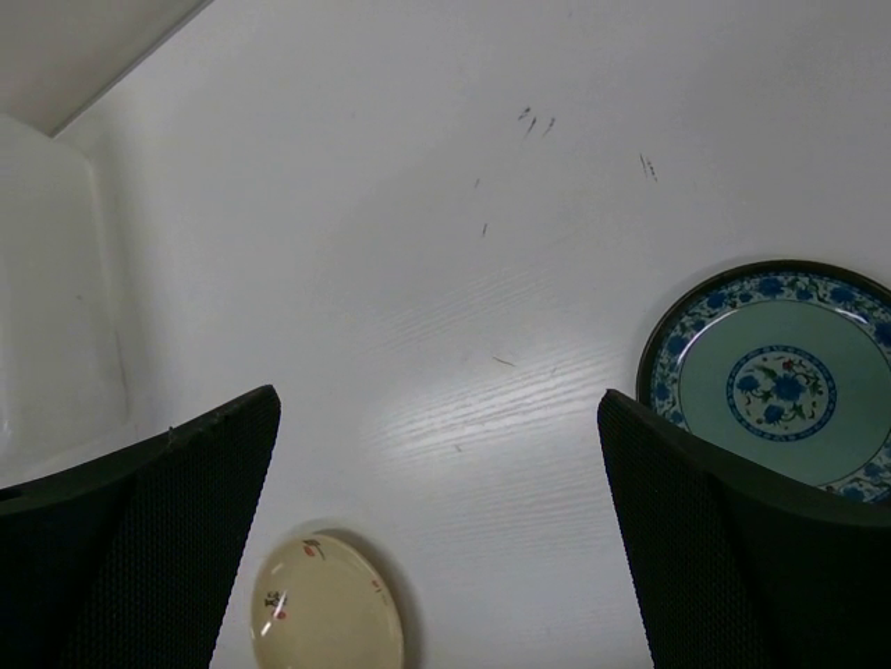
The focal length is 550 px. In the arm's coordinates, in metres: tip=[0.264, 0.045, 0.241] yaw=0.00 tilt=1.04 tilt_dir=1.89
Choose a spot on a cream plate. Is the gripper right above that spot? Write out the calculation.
Cream plate: at (323, 609)
Going straight down, the gripper lands at: (617, 390)
Offset right in the picture ≈ -0.232 m
Offset up in the picture ≈ -0.178 m
Picture right, in the arm's axes = (cos(yaw), sin(yaw)) = (cos(0.00), sin(0.00)) = (1.000, 0.000)
Picture up, in the arm's axes = (-sin(yaw), cos(yaw)) = (0.000, 1.000)
Move = offset right * picture right + offset up * picture up = -0.232 * (1.000, 0.000) + (-0.178) * (0.000, 1.000) = (-0.232, -0.178) m
New position = tip + move = (0.264, 0.045) + (-0.232, -0.178) = (0.032, -0.133) m
Length of the move = sqrt((-0.232)^2 + (-0.178)^2) = 0.292 m
Lined up (within 0.02 m)? 0.292 >= 0.02, so no
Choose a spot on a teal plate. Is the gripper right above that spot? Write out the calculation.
Teal plate: at (769, 361)
Going straight down, the gripper lands at: (617, 390)
Offset right in the picture ≈ 0.086 m
Offset up in the picture ≈ 0.017 m
Picture right, in the arm's axes = (cos(yaw), sin(yaw)) = (cos(0.00), sin(0.00)) = (1.000, 0.000)
Picture up, in the arm's axes = (-sin(yaw), cos(yaw)) = (0.000, 1.000)
Move = offset right * picture right + offset up * picture up = 0.086 * (1.000, 0.000) + 0.017 * (0.000, 1.000) = (0.086, 0.017) m
New position = tip + move = (0.264, 0.045) + (0.086, 0.017) = (0.350, 0.062) m
Length of the move = sqrt(0.086^2 + 0.017^2) = 0.088 m
Lined up (within 0.02 m)? 0.088 >= 0.02, so no
